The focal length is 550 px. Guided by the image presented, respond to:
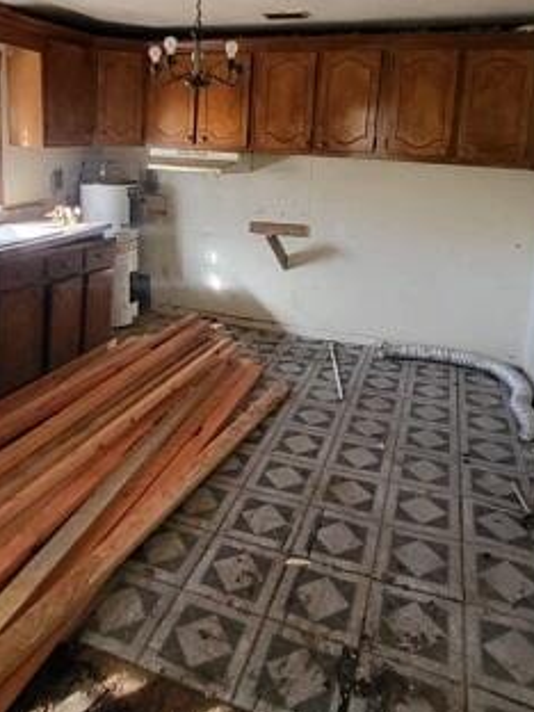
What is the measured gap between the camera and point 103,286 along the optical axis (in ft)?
12.7

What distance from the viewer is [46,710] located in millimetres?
1778

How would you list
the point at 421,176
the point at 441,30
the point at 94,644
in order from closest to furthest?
the point at 94,644, the point at 441,30, the point at 421,176

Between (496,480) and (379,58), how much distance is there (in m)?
2.50

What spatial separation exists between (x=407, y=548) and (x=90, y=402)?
164 cm

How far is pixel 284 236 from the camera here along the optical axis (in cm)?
421

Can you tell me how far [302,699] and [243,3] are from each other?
10.1 feet

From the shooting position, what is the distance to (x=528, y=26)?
296 centimetres

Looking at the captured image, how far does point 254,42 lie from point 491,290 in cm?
240

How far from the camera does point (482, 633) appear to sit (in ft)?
6.90

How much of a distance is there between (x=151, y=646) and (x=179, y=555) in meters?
0.37

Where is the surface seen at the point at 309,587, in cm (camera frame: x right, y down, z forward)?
(14, 77, 222)

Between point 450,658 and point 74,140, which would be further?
point 74,140

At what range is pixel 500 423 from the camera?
338 centimetres

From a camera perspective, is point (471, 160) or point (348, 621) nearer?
point (348, 621)

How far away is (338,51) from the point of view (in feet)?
10.7

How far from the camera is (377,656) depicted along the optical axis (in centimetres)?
201

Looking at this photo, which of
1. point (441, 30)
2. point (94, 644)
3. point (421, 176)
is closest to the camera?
point (94, 644)

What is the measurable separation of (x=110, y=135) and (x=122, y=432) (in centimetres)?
230

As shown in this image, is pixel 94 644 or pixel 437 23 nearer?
pixel 94 644

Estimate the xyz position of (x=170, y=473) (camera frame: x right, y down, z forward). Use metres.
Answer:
(-0.44, 0.47, 2.67)

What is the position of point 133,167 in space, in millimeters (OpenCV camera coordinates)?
(-1144, -1636, 4409)

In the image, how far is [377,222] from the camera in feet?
13.1
